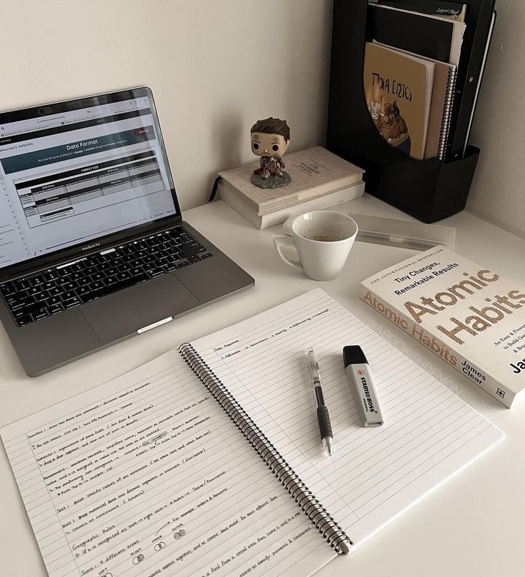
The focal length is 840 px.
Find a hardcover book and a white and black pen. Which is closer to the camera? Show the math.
Hardcover book: at (303, 183), depth: about 117.4 cm
White and black pen: at (320, 403), depth: about 87.3 cm
Comparison: 87.3 < 117.4
Closer: white and black pen
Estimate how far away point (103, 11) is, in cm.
101.8
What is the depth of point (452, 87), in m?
1.04
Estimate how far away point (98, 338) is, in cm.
95.0
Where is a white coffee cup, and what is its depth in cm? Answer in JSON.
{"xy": [318, 243], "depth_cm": 99.7}
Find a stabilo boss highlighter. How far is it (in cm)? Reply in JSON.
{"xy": [362, 386], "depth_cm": 88.2}
